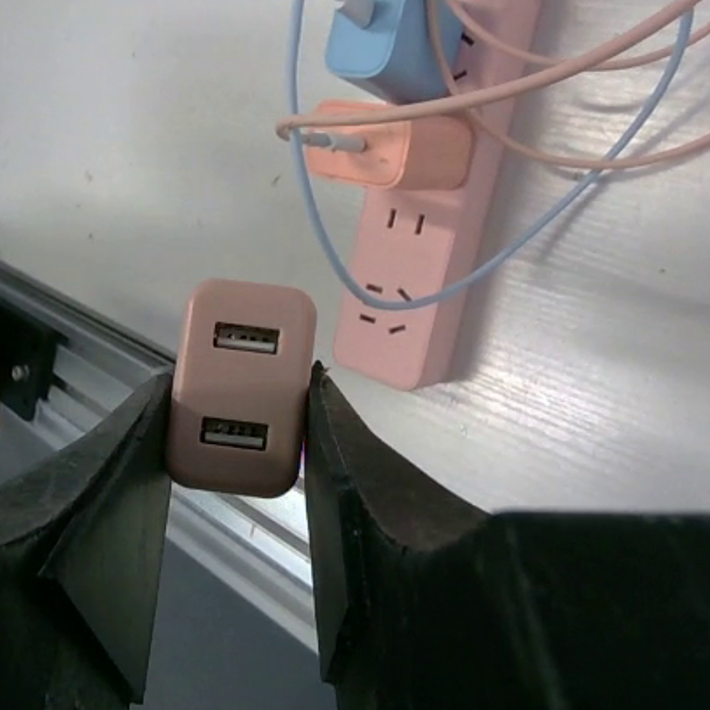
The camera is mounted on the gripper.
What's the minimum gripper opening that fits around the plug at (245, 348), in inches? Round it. I'd estimate 1 inch.
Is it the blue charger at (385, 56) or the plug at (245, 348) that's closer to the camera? The plug is closest.
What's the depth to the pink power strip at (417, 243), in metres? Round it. The camera is 0.26 metres from the pink power strip at (417, 243).
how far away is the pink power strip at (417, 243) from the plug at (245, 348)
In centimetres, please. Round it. 15 centimetres
